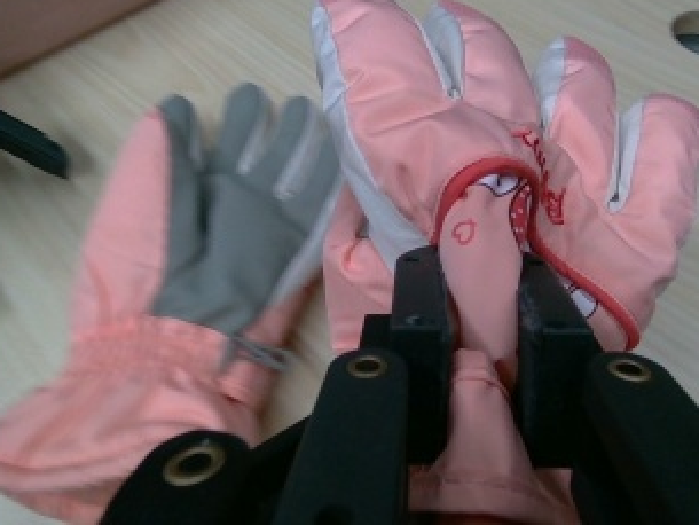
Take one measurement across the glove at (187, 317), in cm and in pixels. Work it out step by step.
Actual size ≈ 9.2 cm
Endpoints: (84, 264), (281, 366)
Apparent size = √((281 - 84)² + (366 - 264)²) = 222 px
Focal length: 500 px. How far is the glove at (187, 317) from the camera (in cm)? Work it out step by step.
Distance = focal length × actual size / apparent size = 500 × 9.2 / 222 = 20.7 cm
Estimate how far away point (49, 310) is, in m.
0.24
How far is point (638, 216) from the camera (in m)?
0.12
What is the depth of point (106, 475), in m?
0.15
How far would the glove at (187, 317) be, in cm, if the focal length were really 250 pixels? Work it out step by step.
Distance = focal length × actual size / apparent size = 250 × 9.2 / 222 = 10.4 cm
